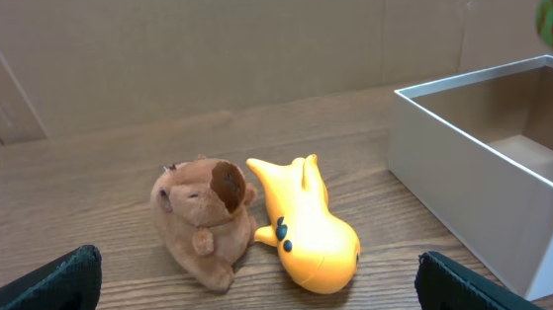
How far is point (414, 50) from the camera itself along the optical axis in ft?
1.91

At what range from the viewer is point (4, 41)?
1.699ft

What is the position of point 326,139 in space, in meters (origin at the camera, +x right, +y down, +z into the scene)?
(0.073, -0.022, 0.472)

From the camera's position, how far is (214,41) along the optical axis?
0.54 metres

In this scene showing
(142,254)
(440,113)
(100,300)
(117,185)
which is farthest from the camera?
(117,185)

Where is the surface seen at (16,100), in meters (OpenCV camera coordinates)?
(-0.488, -0.103, 0.574)

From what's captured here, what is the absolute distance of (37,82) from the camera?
1.826ft

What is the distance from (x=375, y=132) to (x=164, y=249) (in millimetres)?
322

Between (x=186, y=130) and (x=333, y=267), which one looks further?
(x=186, y=130)

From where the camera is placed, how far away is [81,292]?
8.3 centimetres

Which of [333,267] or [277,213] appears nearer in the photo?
[333,267]

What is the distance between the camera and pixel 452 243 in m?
0.29

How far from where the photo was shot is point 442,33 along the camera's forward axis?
22.37 inches

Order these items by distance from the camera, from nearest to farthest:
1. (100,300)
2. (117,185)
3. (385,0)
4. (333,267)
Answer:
1. (333,267)
2. (100,300)
3. (117,185)
4. (385,0)

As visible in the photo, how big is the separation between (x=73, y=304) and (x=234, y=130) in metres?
0.46

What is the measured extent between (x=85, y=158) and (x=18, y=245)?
190 millimetres

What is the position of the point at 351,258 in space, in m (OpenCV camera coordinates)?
(0.055, 0.076, 0.240)

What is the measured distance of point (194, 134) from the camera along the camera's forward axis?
54.1 centimetres

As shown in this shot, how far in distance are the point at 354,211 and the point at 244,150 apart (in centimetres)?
19.7

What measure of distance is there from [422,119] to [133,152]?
43.1 cm

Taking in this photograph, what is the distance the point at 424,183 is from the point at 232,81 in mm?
374

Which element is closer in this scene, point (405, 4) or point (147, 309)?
point (147, 309)

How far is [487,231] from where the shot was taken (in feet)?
0.87
